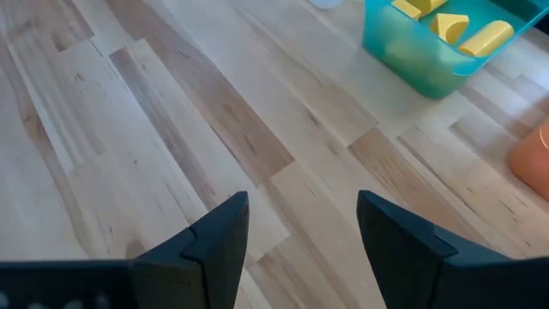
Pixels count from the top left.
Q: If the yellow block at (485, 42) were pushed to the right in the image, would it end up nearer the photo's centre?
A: no
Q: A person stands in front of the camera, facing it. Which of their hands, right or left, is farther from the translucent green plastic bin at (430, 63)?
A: right
